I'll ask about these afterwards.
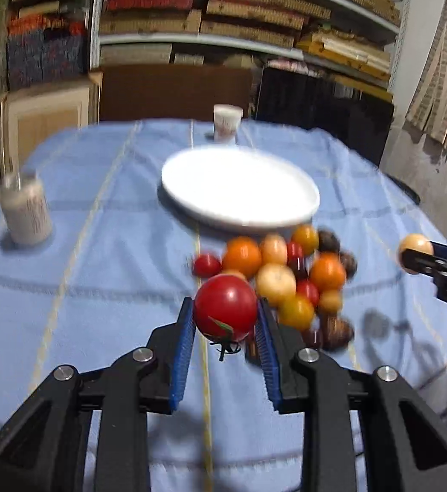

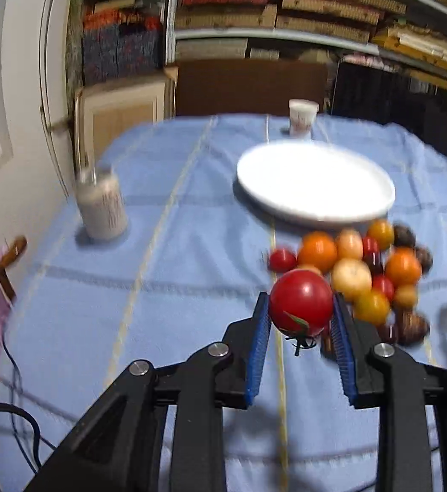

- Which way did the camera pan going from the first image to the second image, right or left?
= left
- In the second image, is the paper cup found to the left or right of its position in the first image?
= right
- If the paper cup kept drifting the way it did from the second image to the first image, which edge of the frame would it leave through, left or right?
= left
